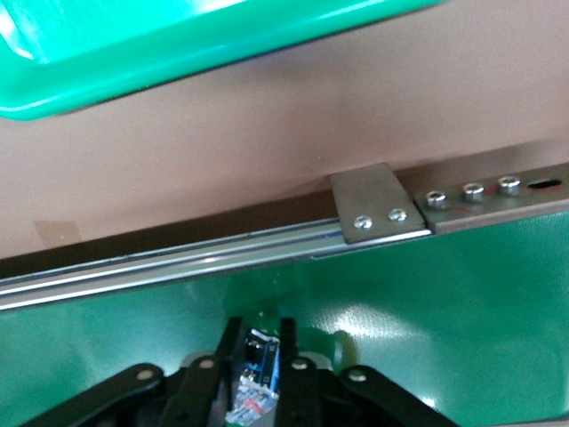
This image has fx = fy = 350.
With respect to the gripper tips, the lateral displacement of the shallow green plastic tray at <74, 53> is 97 millimetres left.
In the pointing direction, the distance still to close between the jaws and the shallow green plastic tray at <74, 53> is 26 millimetres.
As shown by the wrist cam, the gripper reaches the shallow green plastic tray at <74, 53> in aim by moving up.
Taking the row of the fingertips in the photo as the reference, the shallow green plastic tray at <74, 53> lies above it.
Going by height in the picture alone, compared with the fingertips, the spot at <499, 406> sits lower.
